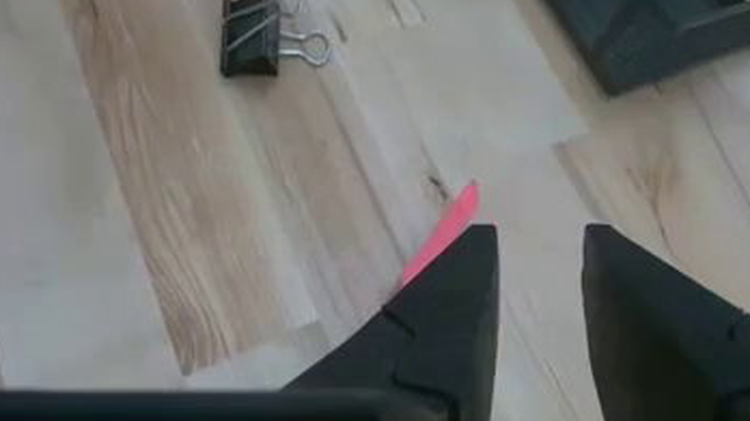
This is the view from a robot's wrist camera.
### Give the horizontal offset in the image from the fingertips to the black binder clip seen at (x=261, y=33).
Best guess: 90 millimetres to the left.

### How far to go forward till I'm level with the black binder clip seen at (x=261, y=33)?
It's 160 millimetres.

